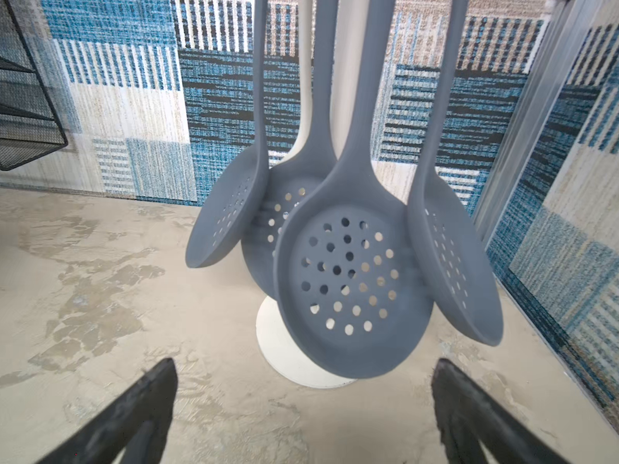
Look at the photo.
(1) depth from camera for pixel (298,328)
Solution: The depth is 13.7 centimetres.
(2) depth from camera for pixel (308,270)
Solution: The depth is 15.3 centimetres.
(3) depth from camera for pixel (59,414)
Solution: The depth is 20.9 centimetres.
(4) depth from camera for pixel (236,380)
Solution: The depth is 24.3 centimetres.
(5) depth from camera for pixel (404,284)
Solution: The depth is 16.6 centimetres.
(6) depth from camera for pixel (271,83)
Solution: The depth is 43.6 centimetres.
